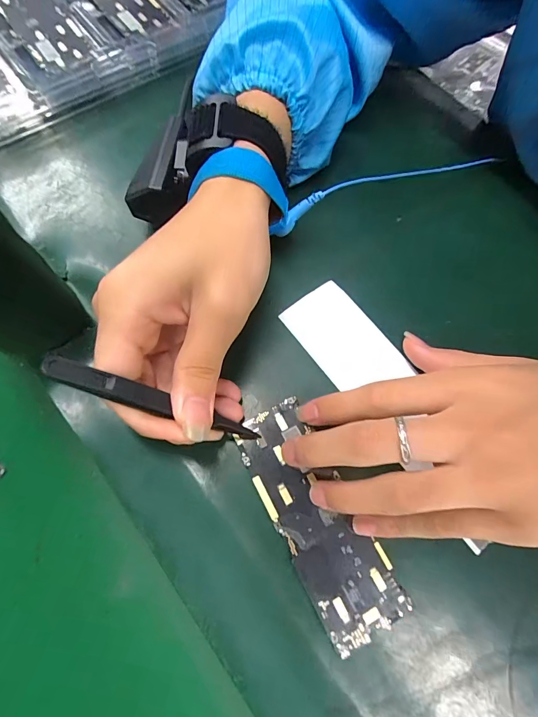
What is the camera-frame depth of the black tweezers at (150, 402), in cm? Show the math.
Edges: (41, 363), (260, 437)
Real size across the view ≈ 11.2 cm
Size in the image = √((260 - 41)² + (437 - 363)²) = 231 px
Focal length ≈ 370 px
Depth = focal length × real size / size in the image = 370 × 11.2 / 231 = 17.9 cm
